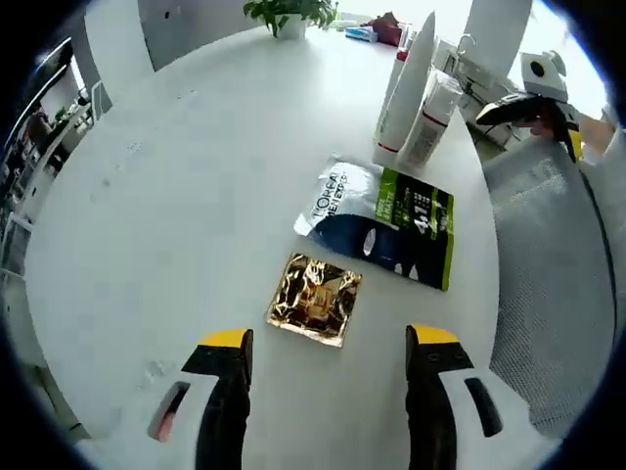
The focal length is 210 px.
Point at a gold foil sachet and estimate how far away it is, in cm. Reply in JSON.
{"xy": [311, 305], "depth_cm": 15.9}
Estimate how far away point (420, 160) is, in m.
0.204
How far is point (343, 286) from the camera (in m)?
0.167
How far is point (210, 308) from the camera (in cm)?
15.2
